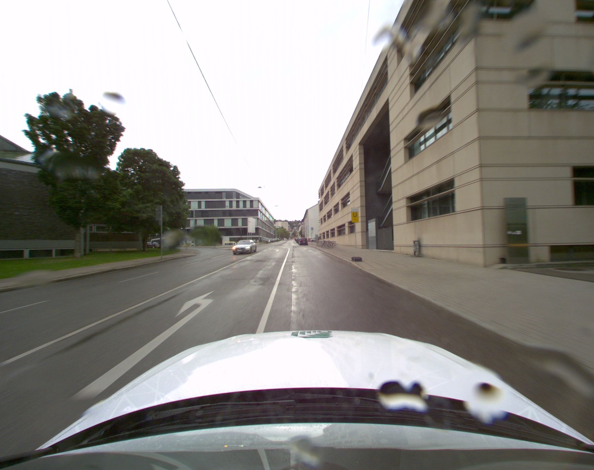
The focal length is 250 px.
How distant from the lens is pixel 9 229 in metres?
23.0

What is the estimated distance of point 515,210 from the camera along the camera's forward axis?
32.2ft

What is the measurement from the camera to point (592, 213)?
33.7 ft

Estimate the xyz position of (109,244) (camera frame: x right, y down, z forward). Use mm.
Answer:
(-24453, 1236, 33807)

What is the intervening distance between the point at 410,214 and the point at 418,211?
688 millimetres

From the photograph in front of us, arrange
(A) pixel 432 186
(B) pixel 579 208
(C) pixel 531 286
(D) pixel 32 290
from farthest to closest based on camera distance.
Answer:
(A) pixel 432 186 > (B) pixel 579 208 > (D) pixel 32 290 > (C) pixel 531 286

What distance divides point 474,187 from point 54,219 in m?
34.2

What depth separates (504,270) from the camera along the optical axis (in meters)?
9.05

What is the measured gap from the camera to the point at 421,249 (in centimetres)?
1539

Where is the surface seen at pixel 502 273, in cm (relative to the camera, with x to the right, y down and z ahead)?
(738, 135, 859)

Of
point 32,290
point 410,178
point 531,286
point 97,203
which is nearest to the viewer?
point 531,286

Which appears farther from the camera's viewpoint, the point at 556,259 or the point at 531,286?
the point at 556,259

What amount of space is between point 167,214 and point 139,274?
65.5ft

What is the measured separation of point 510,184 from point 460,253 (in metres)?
3.57

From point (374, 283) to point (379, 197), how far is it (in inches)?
1015

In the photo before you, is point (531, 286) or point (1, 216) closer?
point (531, 286)

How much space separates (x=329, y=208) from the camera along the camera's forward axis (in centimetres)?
5487

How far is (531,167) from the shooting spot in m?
10.3

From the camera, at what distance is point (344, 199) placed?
38563mm

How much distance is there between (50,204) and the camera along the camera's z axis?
20.7m

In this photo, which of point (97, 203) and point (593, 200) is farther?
point (97, 203)

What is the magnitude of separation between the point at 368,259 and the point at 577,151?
34.0 ft

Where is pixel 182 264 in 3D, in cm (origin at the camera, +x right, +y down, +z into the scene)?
(-769, 199, 1718)
